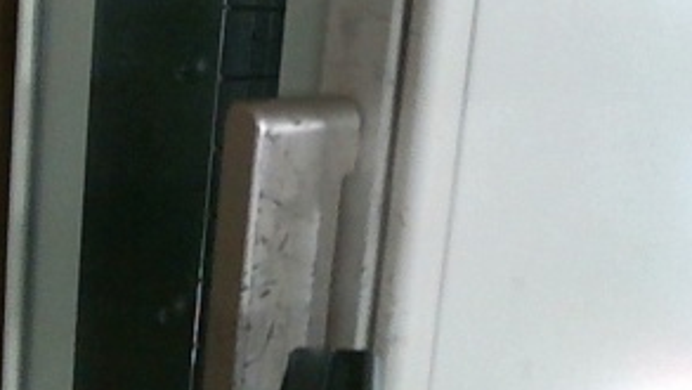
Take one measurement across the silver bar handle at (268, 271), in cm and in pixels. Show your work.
Actual size ≈ 2.5 cm
Edge pixels: (213, 266), (331, 278)
Apparent size = √((331 - 213)² + (278 - 266)²) = 119 px
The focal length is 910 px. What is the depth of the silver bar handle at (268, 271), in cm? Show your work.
Distance = focal length · actual size / apparent size = 910 · 2.5 / 119 = 19.1 cm
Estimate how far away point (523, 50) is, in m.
0.202
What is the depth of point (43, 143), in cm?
31.0
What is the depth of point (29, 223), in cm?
31.7
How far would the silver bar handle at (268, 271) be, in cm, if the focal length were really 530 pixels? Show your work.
Distance = focal length · actual size / apparent size = 530 · 2.5 / 119 = 11.1 cm
